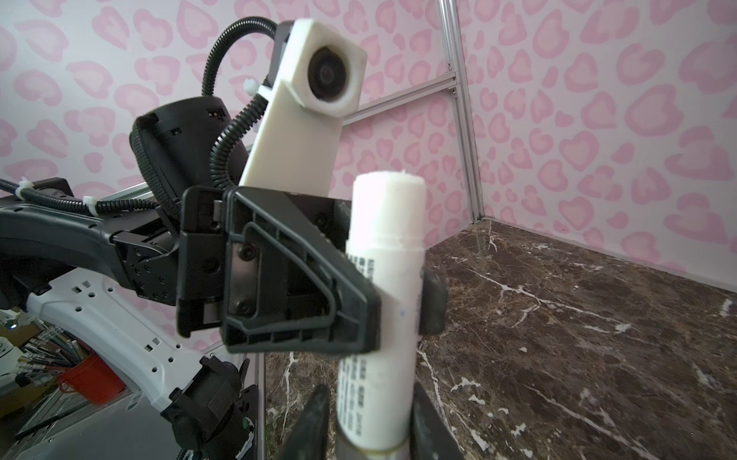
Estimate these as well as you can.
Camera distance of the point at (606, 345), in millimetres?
Somewhere near 369 millimetres.
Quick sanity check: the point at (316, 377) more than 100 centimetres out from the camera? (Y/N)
N
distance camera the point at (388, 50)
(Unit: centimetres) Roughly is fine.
Approximately 66 centimetres.
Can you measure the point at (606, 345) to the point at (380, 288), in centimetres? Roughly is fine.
They're about 47 centimetres apart.
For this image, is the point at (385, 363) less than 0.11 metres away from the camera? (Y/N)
Y
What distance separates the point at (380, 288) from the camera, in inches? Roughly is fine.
Around 3 inches.
